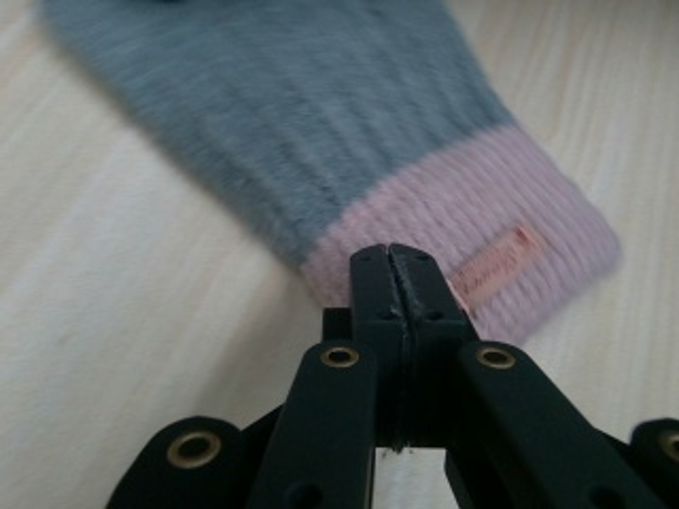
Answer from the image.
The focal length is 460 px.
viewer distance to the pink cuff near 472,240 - 127 millimetres
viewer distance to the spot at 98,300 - 110 millimetres
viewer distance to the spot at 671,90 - 185 millimetres
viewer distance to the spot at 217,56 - 138 millimetres
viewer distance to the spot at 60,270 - 110 millimetres
